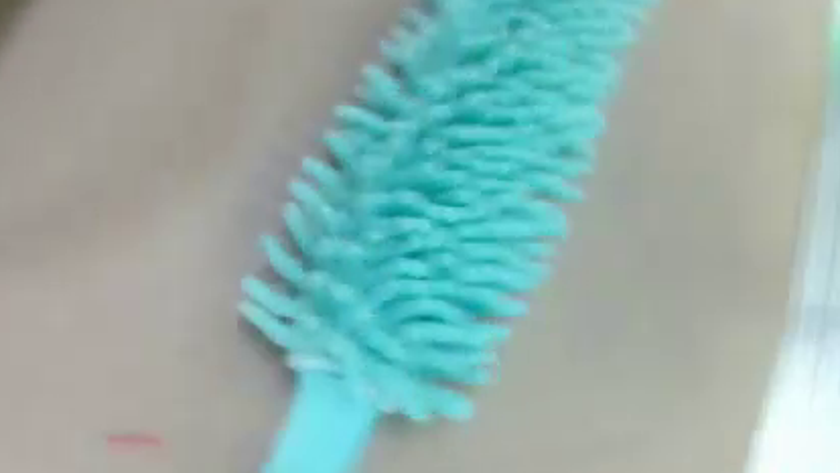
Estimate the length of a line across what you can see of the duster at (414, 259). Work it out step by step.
Actual span: about 12.0 cm
Edges: (288, 190), (518, 316)
Span in the image = sqrt((518 - 288)^2 + (316 - 190)^2) = 262 px
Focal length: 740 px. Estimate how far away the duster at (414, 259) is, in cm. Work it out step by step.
Distance = focal length * actual span / span in the image = 740 * 12.0 / 262 = 33.9 cm
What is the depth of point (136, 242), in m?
0.296
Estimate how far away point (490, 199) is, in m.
0.340
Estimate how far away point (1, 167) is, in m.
0.279
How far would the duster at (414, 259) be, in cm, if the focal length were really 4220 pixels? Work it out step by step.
Distance = focal length * actual span / span in the image = 4220 * 12.0 / 262 = 193.3 cm
